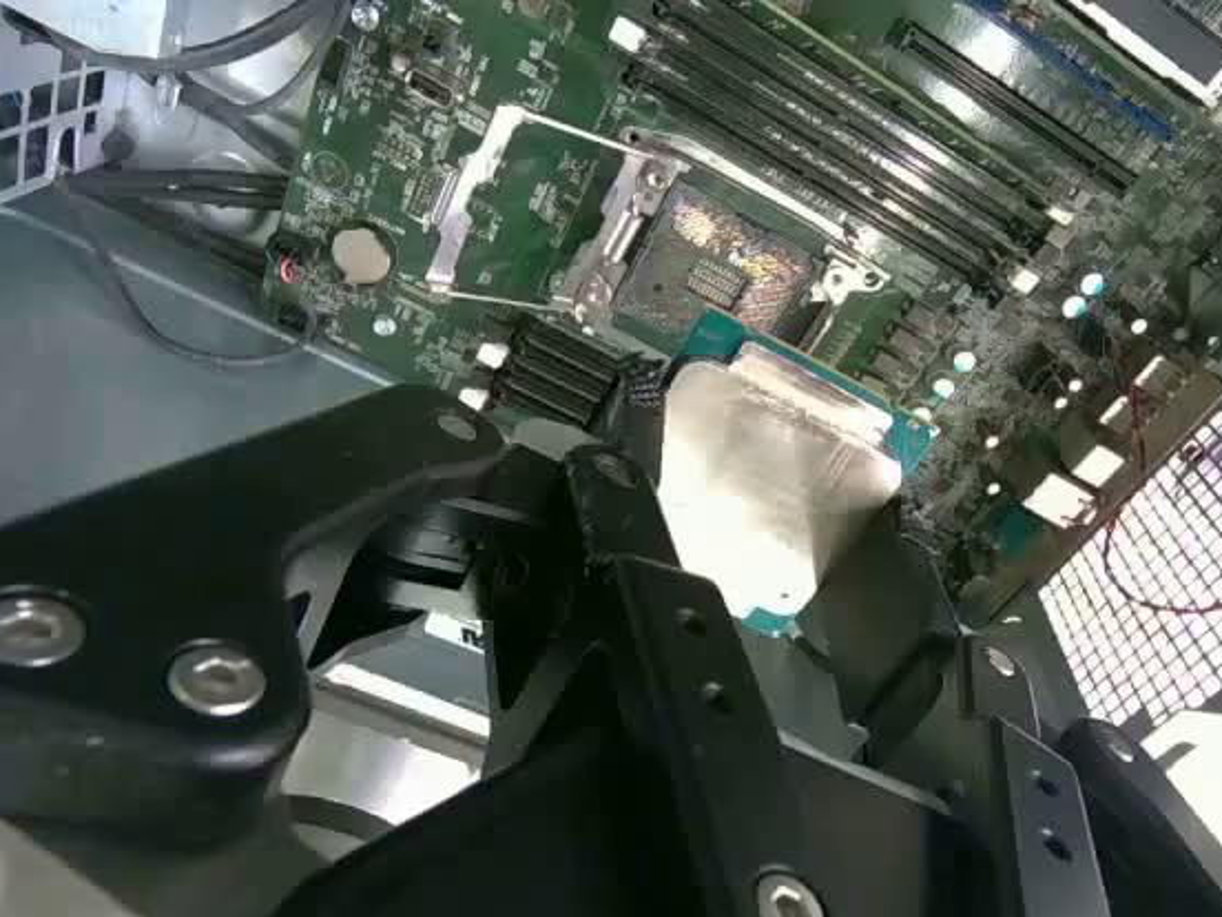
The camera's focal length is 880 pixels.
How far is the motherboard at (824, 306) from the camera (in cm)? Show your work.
Physical span ≈ 33.3 cm
Endpoints: (273, 306), (1200, 306)
Span in pixels = 1200 - 273 = 927 px
Distance = focal length · physical span / span in pixels = 880 · 33.3 / 927 = 31.6 cm
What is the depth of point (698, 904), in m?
0.061
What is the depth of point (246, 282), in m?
0.326
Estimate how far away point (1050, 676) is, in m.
0.316
